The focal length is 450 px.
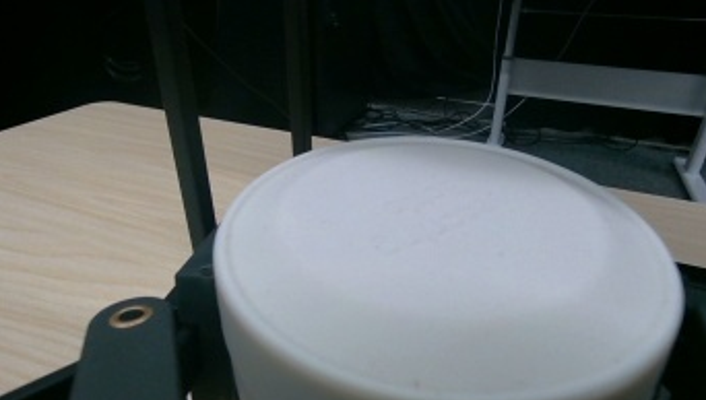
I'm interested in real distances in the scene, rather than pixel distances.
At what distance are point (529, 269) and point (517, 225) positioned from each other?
0.036 feet

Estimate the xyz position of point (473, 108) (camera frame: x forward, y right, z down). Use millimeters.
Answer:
(2222, 605, -459)

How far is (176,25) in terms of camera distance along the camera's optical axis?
135 mm

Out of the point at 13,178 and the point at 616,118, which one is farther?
the point at 616,118

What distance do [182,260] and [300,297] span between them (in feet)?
0.730

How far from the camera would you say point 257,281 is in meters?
0.068

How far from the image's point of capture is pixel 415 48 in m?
2.164

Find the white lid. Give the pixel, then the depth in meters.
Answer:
[446, 267], 0.070 meters

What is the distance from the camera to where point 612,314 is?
0.205ft

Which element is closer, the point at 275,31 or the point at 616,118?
the point at 275,31

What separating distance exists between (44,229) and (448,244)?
0.307 meters

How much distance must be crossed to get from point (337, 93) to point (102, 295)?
168.4cm

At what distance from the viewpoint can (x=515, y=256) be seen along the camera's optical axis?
2.83 inches

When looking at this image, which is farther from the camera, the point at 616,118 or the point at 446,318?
the point at 616,118

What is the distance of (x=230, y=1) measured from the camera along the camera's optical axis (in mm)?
1586

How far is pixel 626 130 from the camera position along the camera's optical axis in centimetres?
201.4

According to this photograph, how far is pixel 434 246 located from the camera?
2.92 inches

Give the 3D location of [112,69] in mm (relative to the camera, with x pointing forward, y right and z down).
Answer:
(1558, -828, -452)
